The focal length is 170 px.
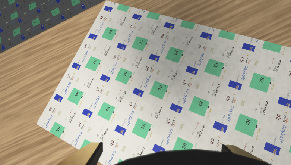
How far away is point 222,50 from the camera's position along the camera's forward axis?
209 mm

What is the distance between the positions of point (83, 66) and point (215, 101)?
18.1 cm

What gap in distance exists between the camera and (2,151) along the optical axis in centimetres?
22.3

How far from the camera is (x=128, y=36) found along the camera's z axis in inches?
9.46

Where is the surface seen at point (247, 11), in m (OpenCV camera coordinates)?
(0.130, -0.091, 0.219)

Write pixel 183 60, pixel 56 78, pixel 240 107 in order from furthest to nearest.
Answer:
pixel 56 78
pixel 183 60
pixel 240 107

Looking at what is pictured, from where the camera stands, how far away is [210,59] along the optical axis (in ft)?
0.685

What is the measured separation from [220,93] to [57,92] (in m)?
0.214

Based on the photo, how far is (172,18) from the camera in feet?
0.774

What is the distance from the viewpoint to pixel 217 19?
0.223 m

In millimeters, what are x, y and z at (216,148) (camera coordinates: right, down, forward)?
(75, 70, 179)

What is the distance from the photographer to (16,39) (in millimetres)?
1521

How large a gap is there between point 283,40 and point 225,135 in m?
0.131

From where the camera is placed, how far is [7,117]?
9.34 inches

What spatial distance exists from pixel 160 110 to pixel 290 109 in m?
0.135

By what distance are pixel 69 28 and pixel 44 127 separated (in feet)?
0.499

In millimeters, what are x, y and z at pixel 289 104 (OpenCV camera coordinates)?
(151, 24, 179)

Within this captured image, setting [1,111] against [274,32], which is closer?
[274,32]

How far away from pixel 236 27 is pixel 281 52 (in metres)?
0.057

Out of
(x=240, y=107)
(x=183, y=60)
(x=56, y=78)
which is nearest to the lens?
(x=240, y=107)

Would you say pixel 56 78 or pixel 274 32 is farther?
pixel 56 78

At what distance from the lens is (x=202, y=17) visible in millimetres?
228
